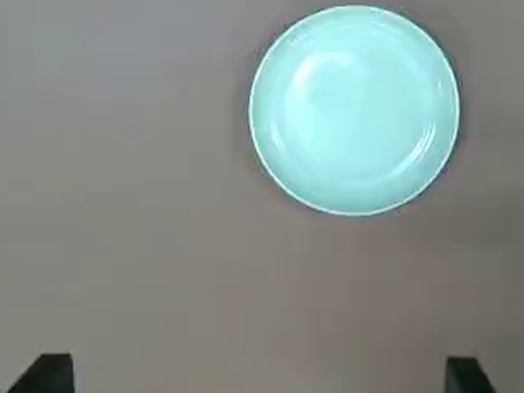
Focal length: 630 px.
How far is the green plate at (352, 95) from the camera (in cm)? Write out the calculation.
Physical size ≈ 19.9 cm
Edge pixels: (249, 111), (458, 111)
Apparent size = 458 - 249 = 209 px
Distance from the camera = focal length × physical size / apparent size = 630 × 19.9 / 209 = 60.0 cm
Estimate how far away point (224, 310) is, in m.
0.658
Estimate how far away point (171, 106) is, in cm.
63.2
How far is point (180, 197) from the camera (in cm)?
64.4
